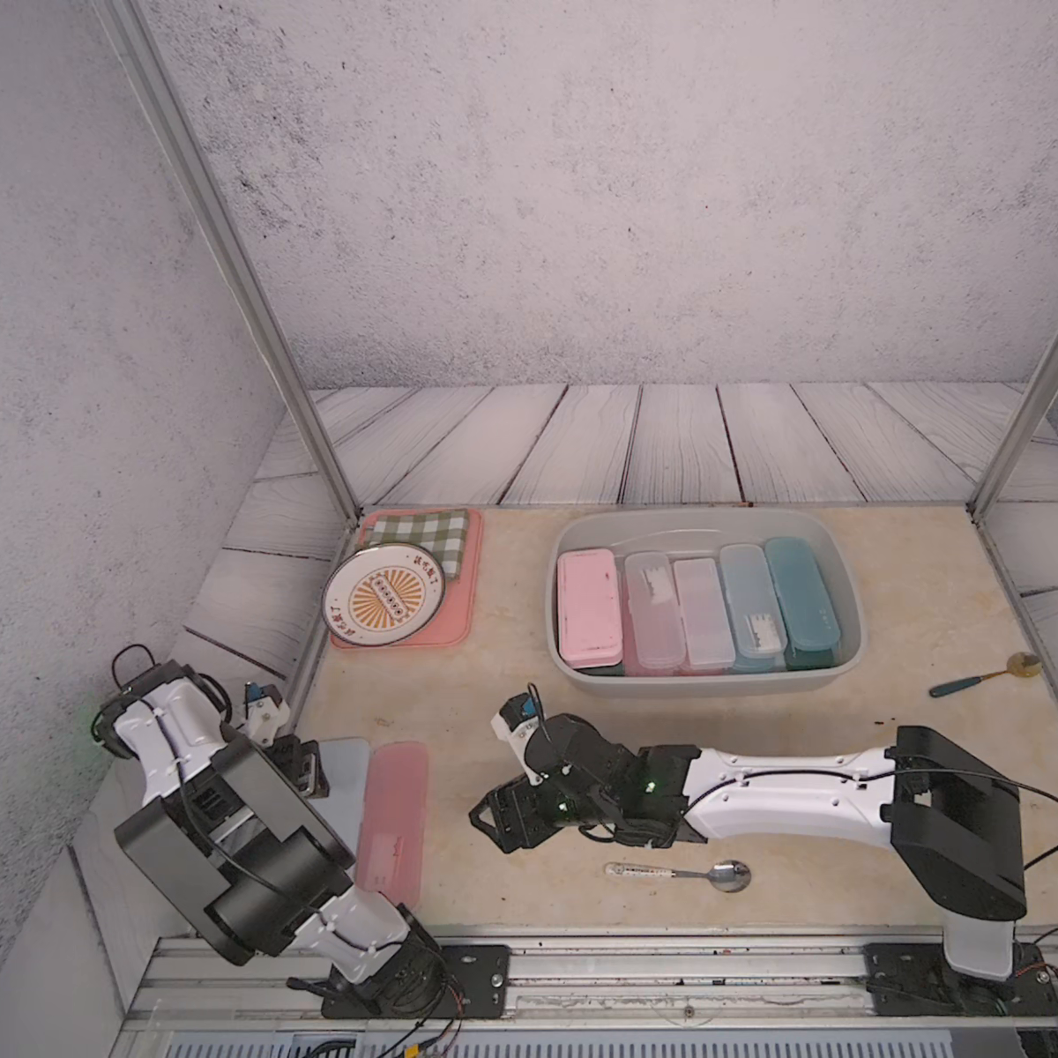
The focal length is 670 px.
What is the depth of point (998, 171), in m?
0.842
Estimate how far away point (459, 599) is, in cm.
109.0
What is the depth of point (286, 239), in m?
0.900
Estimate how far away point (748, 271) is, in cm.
94.3
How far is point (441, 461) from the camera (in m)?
1.195
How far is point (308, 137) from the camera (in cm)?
80.9
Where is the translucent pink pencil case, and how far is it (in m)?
(710, 644), 0.993 m
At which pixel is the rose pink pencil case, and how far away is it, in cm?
(392, 837), 83.6 cm
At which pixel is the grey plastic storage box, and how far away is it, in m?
(685, 535), 1.140 m
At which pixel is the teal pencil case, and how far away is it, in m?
(809, 631), 1.011 m
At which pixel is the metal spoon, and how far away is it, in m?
(726, 874), 0.806 m
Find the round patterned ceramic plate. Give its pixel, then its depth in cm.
(379, 593), 108.8 cm
